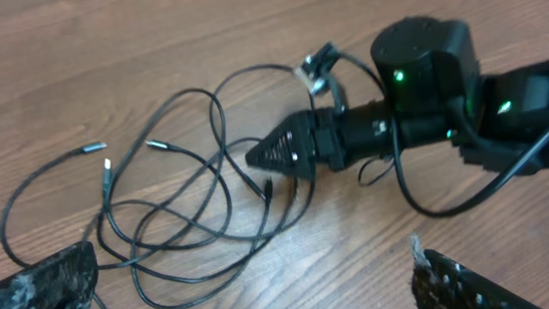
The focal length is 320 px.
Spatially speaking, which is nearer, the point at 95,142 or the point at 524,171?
the point at 524,171

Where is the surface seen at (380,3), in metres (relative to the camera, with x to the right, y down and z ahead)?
(0.189, -0.272, 0.582)

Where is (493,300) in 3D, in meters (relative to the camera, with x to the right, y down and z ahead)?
(0.044, 0.029, 0.067)

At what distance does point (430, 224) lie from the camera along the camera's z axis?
430 millimetres

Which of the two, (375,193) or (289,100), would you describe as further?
(289,100)

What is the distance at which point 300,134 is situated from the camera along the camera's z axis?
1.034ft

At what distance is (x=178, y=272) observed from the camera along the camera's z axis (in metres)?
0.38

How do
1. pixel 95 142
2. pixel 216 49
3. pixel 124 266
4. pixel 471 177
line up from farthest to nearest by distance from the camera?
pixel 216 49, pixel 471 177, pixel 95 142, pixel 124 266

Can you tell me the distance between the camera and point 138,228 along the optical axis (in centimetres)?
39.4

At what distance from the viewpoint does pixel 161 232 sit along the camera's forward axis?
0.40m

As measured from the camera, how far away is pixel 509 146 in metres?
0.26

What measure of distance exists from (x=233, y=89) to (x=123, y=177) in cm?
20.0

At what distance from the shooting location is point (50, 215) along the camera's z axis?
1.282 feet

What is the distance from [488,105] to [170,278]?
0.37m

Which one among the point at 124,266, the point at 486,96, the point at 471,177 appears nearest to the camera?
the point at 486,96

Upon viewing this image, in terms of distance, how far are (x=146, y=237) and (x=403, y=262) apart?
31.6 cm

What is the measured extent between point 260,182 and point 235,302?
147 mm

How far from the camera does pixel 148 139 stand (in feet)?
1.45

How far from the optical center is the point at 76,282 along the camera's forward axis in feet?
0.27

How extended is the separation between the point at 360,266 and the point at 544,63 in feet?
0.90

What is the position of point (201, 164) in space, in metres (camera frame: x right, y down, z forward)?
(-0.099, 0.014, 0.434)

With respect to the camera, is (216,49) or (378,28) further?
(378,28)

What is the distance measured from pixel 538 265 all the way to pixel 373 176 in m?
0.23
